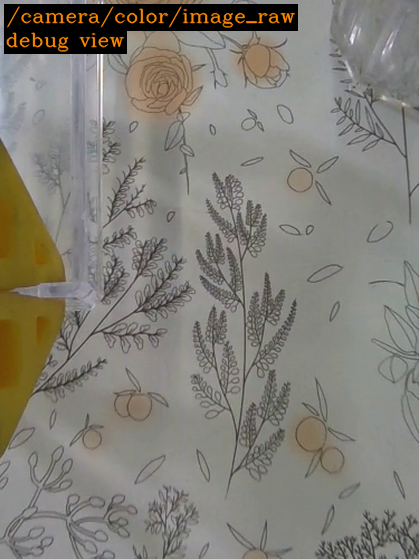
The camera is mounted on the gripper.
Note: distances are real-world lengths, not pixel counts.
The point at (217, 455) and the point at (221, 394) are 21 millimeters apart.
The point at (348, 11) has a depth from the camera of 140 millimeters.
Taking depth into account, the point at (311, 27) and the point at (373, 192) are 68 millimeters apart.
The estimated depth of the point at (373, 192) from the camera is 157 millimeters.
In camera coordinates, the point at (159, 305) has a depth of 157 millimeters.
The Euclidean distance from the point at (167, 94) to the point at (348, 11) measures 68 millimeters.
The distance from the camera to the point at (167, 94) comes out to 165 millimeters.
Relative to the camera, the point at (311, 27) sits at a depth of 166 millimeters.
